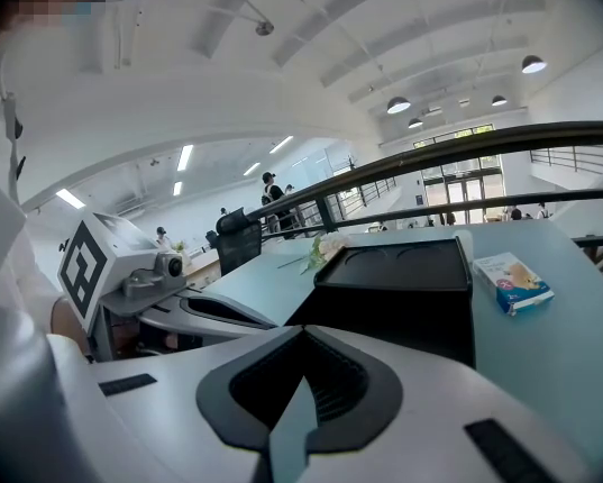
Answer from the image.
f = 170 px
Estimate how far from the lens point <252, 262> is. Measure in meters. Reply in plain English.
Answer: The z-distance from the camera to point <252, 262> is 0.888m.
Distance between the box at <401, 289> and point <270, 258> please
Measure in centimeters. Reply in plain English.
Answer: The estimated distance from point <270, 258> to the box at <401, 289> is 68.2cm.
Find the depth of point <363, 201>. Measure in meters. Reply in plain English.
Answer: The camera sees point <363, 201> at a depth of 3.502m.
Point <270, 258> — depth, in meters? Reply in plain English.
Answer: The camera sees point <270, 258> at a depth of 0.824m.
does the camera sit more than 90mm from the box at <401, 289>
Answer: Yes
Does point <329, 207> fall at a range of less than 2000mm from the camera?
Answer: Yes
